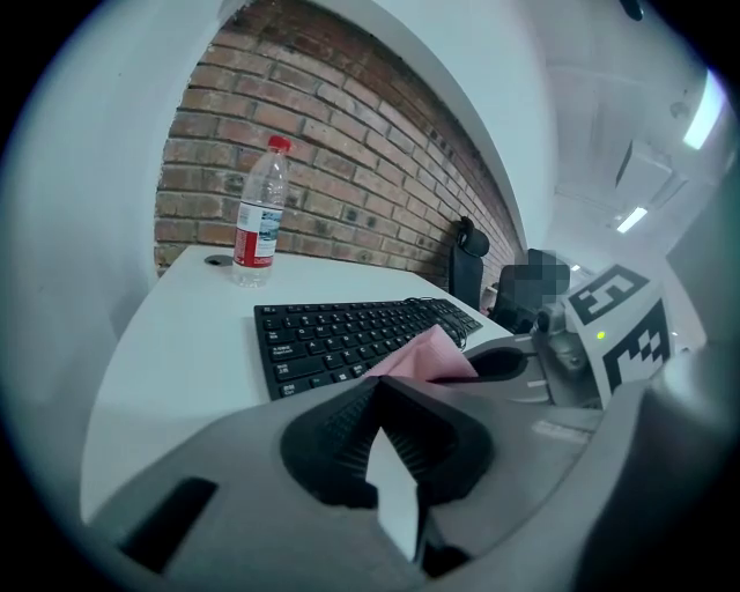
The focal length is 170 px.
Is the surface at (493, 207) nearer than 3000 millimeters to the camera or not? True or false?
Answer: True.
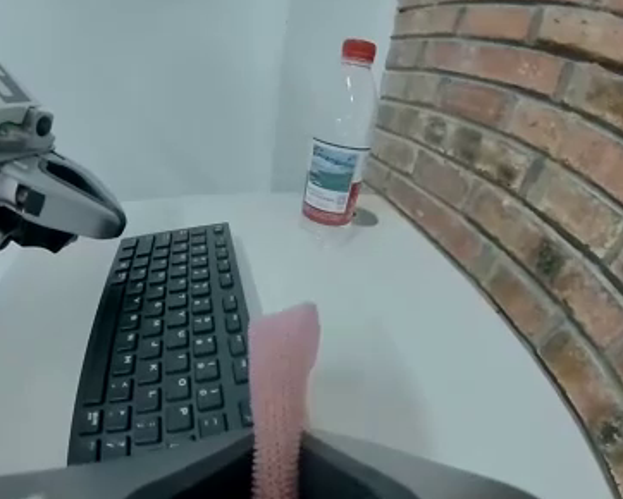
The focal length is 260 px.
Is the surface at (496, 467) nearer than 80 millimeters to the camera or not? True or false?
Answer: False.
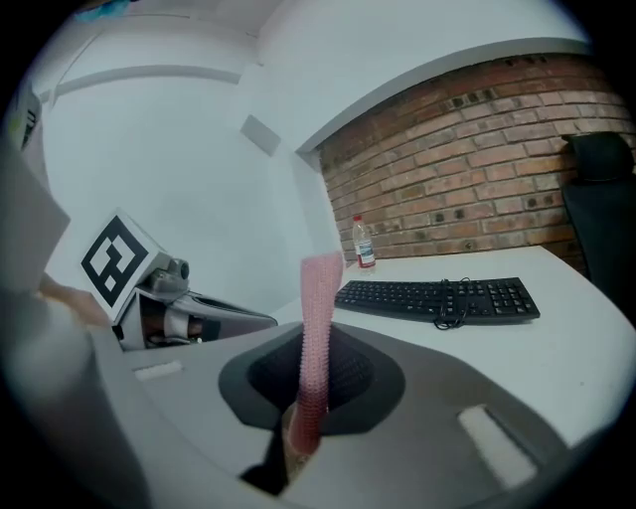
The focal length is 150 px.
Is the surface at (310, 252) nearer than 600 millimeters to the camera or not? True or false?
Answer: False.
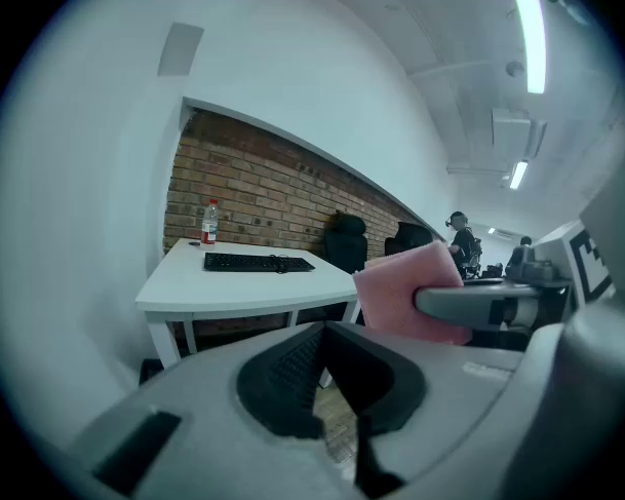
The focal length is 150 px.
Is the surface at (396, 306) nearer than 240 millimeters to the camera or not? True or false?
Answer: True.
